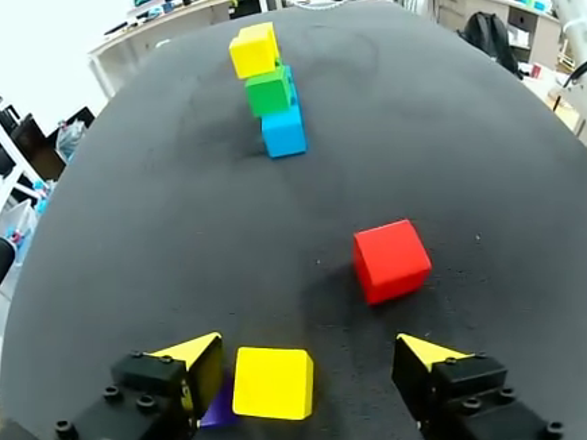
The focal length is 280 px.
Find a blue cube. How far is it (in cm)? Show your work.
Location: (284, 132)
Endpoints: (262, 126), (302, 119)
Size in the image = sqrt((302 - 262)^2 + (126 - 119)^2) = 41 px
Physical size ≈ 3.0 cm
Distance = focal length * physical size / size in the image = 280 * 3.0 / 41 = 20.5 cm
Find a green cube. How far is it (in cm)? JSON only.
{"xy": [269, 91], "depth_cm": 19.5}
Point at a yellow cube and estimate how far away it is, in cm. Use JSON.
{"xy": [271, 375], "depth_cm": 10.7}
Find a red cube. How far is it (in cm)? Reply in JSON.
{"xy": [392, 259], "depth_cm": 13.1}
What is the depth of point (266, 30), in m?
0.191
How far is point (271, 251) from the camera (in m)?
0.177
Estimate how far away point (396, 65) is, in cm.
31.2
